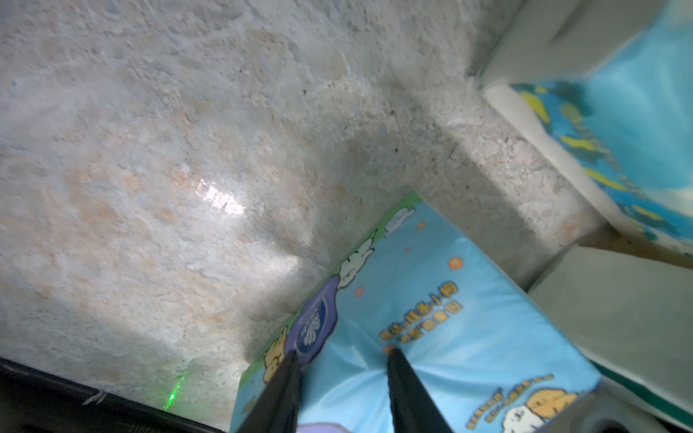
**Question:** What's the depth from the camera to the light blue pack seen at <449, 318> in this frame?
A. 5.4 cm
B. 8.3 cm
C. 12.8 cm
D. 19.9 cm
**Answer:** B

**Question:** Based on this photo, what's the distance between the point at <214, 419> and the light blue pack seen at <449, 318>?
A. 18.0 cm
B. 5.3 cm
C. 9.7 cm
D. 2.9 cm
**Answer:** A

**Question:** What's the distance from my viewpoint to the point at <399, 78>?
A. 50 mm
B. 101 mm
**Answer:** B

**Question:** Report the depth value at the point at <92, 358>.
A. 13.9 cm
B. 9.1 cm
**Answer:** A

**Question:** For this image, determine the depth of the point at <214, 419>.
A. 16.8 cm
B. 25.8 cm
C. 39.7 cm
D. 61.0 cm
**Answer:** A

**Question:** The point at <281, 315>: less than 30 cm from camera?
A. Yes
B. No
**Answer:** A

